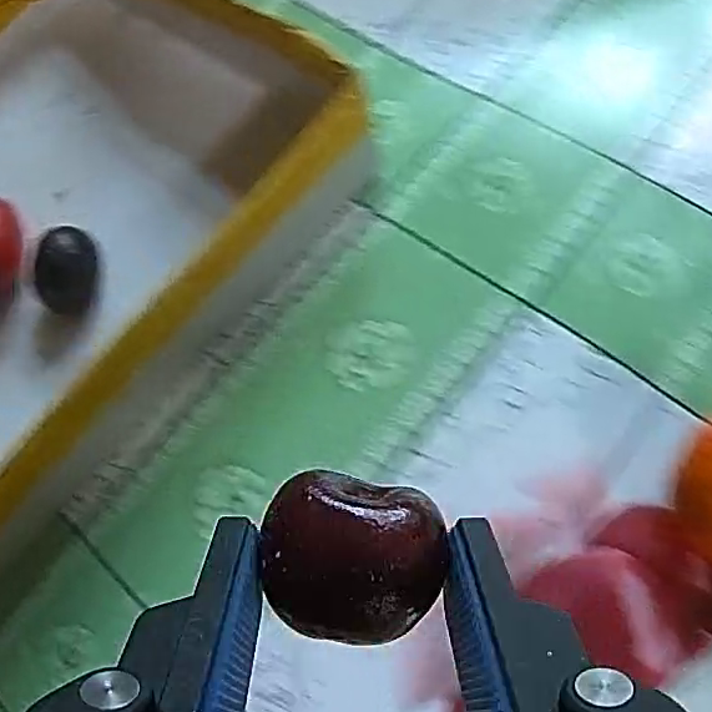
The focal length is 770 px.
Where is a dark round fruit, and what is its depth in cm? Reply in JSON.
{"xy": [356, 556], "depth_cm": 10.9}
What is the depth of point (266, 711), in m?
0.19
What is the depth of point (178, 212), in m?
0.26
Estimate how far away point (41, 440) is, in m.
0.19
